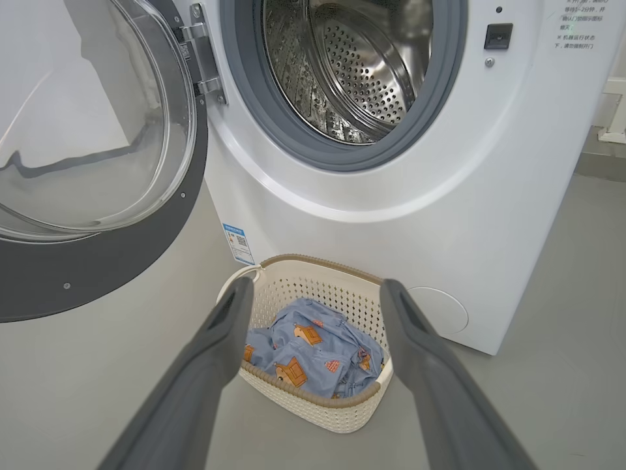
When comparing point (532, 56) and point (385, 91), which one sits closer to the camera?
point (532, 56)

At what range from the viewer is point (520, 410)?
0.440 meters

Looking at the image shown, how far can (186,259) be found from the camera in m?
0.805

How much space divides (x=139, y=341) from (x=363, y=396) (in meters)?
0.479

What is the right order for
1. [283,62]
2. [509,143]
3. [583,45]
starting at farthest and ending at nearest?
[283,62]
[509,143]
[583,45]

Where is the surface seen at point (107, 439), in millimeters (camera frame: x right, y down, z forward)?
(-313, 312, 470)

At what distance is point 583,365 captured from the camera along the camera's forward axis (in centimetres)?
47.8

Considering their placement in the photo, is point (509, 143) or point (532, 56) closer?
point (532, 56)

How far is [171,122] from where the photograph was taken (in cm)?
43.6

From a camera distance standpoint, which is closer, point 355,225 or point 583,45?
point 583,45

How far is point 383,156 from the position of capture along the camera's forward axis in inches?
16.23

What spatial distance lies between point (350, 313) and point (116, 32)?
0.512 meters

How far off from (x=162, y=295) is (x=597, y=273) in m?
0.894

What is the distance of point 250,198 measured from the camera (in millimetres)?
584

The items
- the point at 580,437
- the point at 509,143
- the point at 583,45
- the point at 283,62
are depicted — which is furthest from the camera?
the point at 283,62

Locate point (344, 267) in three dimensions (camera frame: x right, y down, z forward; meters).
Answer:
(0.052, 0.055, 0.535)

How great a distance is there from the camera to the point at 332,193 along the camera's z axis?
495 mm

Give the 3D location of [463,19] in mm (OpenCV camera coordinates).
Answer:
(138, -197, 291)

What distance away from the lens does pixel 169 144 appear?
438 mm

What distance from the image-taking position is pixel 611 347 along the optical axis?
0.495 meters

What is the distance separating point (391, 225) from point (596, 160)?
0.769m

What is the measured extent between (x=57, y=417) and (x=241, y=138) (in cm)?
55.5

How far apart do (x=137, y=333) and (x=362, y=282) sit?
1.525 feet
